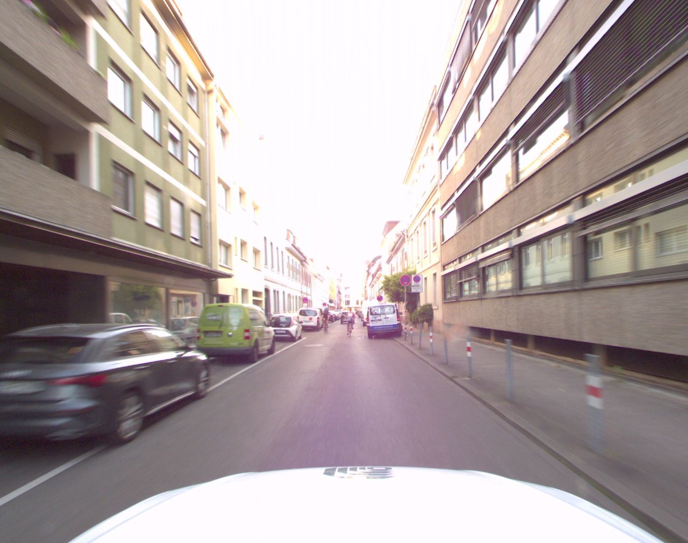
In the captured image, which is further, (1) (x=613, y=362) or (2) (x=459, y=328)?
(2) (x=459, y=328)

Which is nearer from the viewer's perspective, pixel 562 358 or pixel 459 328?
pixel 562 358

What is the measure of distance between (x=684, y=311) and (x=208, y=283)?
1755 cm

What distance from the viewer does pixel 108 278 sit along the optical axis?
38.2ft

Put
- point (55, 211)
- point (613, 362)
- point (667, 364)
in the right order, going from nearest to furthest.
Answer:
1. point (667, 364)
2. point (613, 362)
3. point (55, 211)

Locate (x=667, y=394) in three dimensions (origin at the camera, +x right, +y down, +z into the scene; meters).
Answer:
(4.80, 1.81, 5.99)

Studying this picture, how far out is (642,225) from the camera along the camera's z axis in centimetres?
701

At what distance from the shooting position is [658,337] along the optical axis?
6.37 metres

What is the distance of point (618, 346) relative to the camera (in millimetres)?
7945

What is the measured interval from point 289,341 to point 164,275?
836cm

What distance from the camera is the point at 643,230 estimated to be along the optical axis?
6969 mm

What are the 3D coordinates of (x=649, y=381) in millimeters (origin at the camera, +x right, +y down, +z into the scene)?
(5208, 1862, 6897)

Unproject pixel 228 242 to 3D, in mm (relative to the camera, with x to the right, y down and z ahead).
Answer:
(-5918, -1391, 21866)

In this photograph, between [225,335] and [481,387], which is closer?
[481,387]

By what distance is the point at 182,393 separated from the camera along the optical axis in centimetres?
674

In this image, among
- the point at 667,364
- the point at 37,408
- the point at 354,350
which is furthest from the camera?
the point at 354,350

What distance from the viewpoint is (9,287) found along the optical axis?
12.3 metres

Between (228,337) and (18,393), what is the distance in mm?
7900

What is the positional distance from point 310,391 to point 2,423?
4.48 m

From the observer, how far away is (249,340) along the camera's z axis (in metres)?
12.4

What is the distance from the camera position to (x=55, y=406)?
4393 millimetres

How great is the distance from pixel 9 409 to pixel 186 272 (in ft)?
42.3

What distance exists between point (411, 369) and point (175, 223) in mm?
11241
